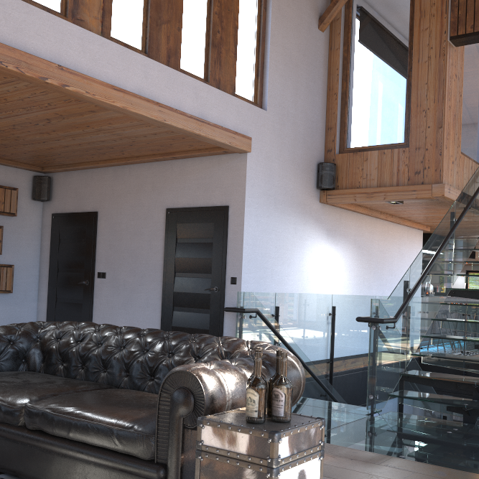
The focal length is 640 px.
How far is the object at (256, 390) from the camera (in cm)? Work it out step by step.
Edges: (258, 347), (255, 423)
Actual size ≈ 31.2 cm
Size in pixels = sqrt((258 - 255)^2 + (423 - 347)^2) = 76 px
Distance = focal length * actual size / size in pixels = 640 * 31.2 / 76 = 262.7 cm
